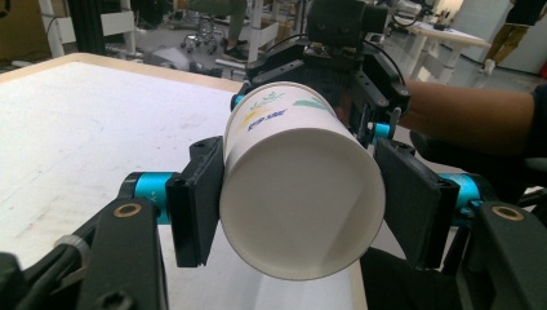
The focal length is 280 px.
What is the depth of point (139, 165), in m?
0.305
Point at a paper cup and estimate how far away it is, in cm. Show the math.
Pixel: (302, 196)
Edges: (223, 181), (382, 181)
Span in the image = 382 - 223 = 159 px
True span: about 4.8 cm
Depth = focal length * true span / span in the image = 280 * 4.8 / 159 = 8.5 cm
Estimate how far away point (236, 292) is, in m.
0.203
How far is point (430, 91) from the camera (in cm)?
32.5
